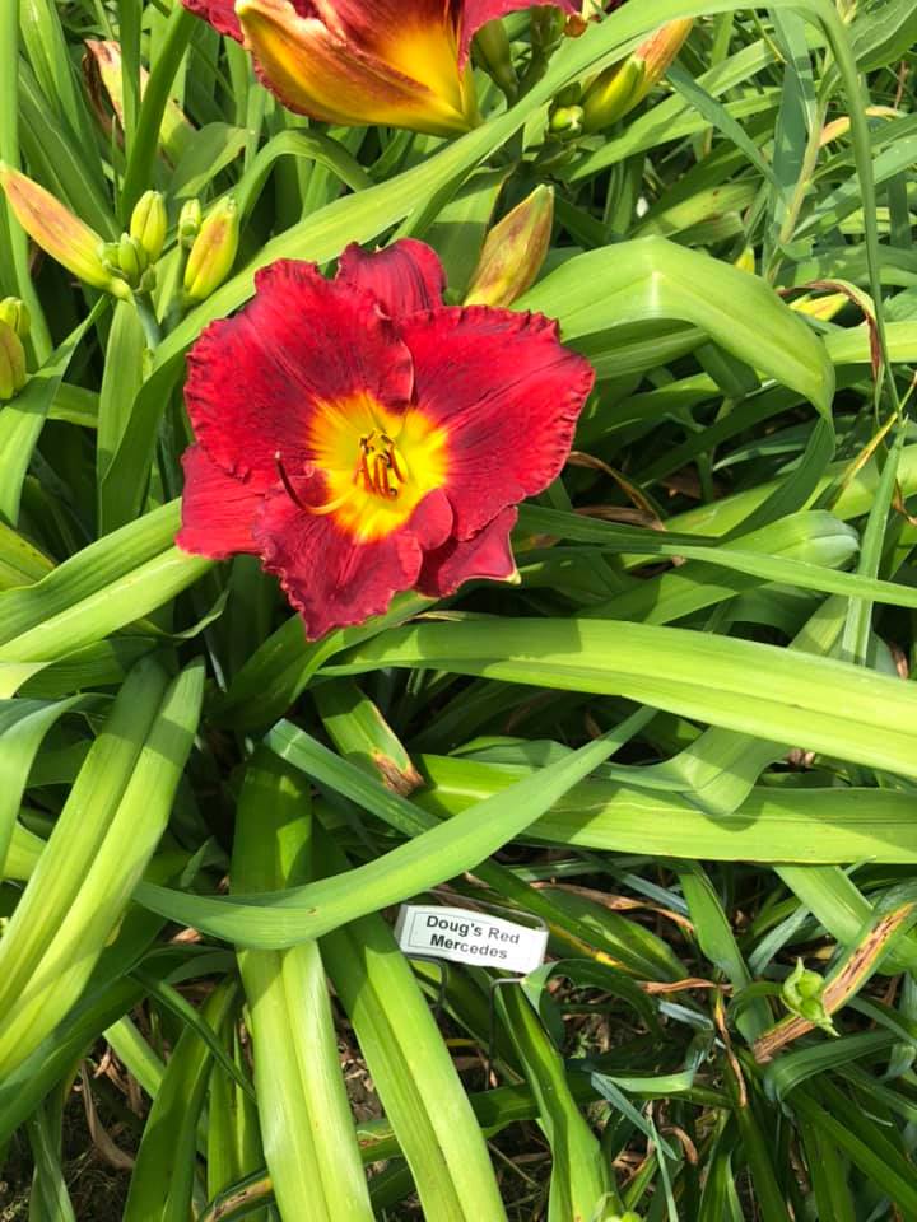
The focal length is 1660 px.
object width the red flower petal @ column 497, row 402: 0.066 m.
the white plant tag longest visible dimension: 0.058 m.
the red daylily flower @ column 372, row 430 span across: 0.140 m.
